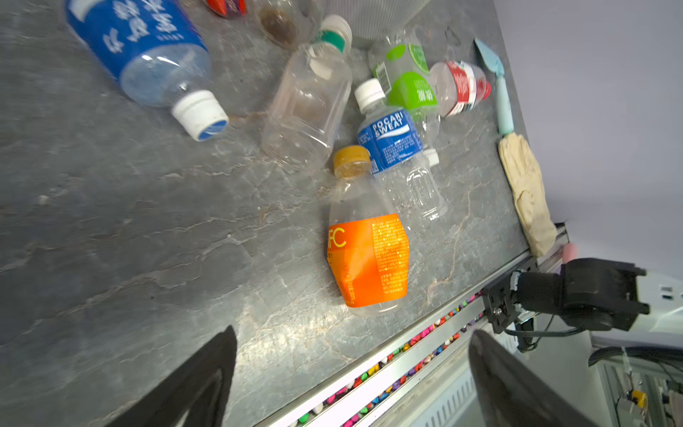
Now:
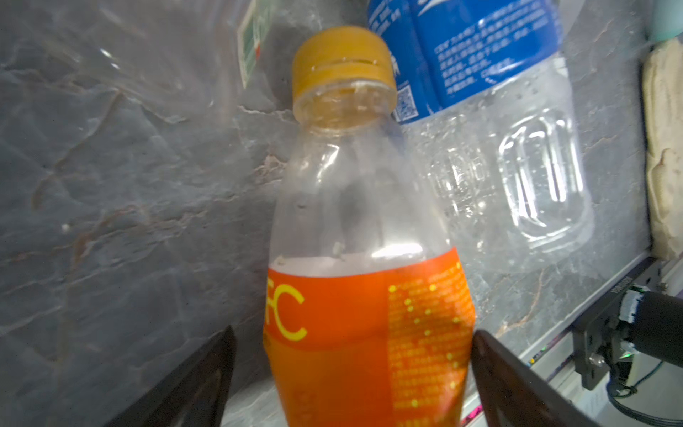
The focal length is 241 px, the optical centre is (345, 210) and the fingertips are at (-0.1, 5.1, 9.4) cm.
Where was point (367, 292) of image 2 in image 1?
[364, 226]
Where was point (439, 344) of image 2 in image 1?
[393, 249]
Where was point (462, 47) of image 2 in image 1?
[390, 149]
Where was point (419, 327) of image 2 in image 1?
[385, 241]
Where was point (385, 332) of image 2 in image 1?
[373, 243]
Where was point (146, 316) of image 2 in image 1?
[280, 244]
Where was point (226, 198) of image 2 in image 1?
[307, 201]
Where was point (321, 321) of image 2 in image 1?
[351, 237]
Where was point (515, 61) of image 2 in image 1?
[406, 154]
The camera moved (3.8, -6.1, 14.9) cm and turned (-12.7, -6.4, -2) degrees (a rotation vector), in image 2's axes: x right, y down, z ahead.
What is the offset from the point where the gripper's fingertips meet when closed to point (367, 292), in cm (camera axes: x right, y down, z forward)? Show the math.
In image 1: (364, 226)
Lens distortion: small
Corrected for the turn = (364, 226) rotated by (12.7, 6.4, 2) degrees = (392, 173)
Parallax in y = 173 - 292 = -119 px
Pixels from centre = 173 - 210 = -37 px
Depth = (focal length · move down - pixels from centre · move ahead) / parallax = (241 · (-6.1) - (-37) · 14.9) / (-119) = (-1470.1 - (-551.3)) / (-119) = -918.8 / (-119) = 7.7 cm
Right of the camera = (x - centre x) · depth / focal length = (367 - 345) · 7.7 / 241 = 0.7 cm
Down from the camera = (y - centre y) · depth / focal length = (292 - 210) · 7.7 / 241 = 2.6 cm
Offset = (right, down, depth) - fingertips = (0.7, 2.6, 7.7) - (-0.1, 5.1, 9.4) = (0.8, -2.5, -1.7) cm
Between the fingers? no
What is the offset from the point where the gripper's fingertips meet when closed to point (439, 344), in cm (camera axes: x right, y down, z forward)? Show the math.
In image 1: (393, 249)
Lens distortion: small
Corrected for the turn = (393, 249) rotated by (12.7, 6.4, 2) degrees = (421, 198)
Parallax in y = 198 - 344 = -146 px
Pixels from centre = 198 - 210 = -12 px
Depth = (focal length · move down - pixels from centre · move ahead) / parallax = (241 · (-6.1) - (-12) · 14.9) / (-146) = (-1470.1 - (-178.8)) / (-146) = -1291.3 / (-146) = 8.8 cm
Right of the camera ≈ 3.4 cm
Down from the camera ≈ 4.6 cm
Offset = (right, down, depth) - fingertips = (3.4, 4.6, 8.8) - (-0.1, 5.1, 9.4) = (3.5, -0.5, -0.6) cm
Between the fingers? maybe
